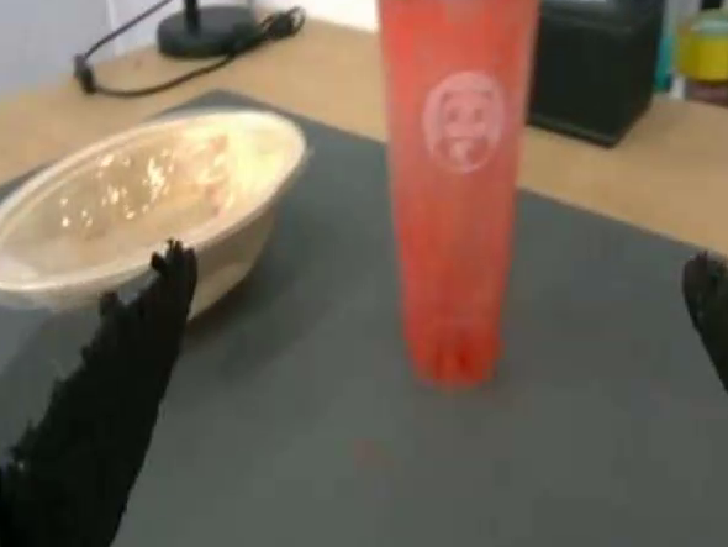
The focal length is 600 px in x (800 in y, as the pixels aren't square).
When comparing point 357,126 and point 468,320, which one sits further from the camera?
point 357,126

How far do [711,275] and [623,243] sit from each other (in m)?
0.339

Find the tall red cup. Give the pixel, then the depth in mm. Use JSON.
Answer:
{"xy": [455, 198], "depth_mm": 286}

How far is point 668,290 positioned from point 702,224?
10.0 centimetres

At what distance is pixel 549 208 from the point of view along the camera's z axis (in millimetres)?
468

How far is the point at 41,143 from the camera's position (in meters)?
0.592

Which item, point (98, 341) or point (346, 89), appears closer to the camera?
point (98, 341)

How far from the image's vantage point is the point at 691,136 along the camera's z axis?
0.567 m

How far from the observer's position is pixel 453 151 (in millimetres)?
274

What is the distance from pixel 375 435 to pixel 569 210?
23.6 cm

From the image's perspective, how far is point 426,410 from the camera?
32.6cm

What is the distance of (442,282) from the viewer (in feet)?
1.014

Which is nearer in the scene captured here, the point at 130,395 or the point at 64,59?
the point at 130,395

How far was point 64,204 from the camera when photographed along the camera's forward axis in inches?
15.43

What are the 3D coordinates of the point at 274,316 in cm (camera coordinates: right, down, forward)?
(-5.7, 2.1, 39.1)

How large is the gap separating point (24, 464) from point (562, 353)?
32.0cm

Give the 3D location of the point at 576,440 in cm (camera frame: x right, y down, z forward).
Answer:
(11.1, 6.5, 30.6)

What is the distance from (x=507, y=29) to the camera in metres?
0.252
